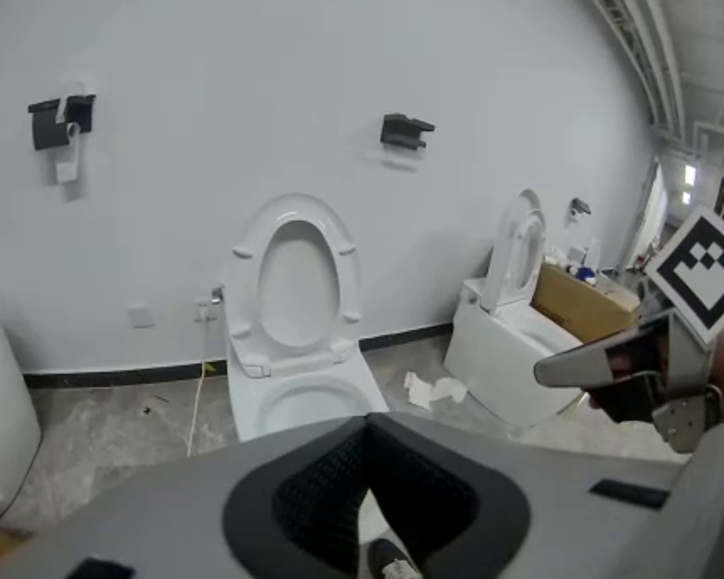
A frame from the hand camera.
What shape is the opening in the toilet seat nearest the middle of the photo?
The opening is oval.
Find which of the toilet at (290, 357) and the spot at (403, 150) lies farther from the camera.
The spot at (403, 150)
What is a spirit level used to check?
Whether a surface is level or plumb
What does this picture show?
A gripper-mounted camera looks over a room with white toilets along a pale wall, paper holders above them, and a cardboard box and scraps of paper nearby.
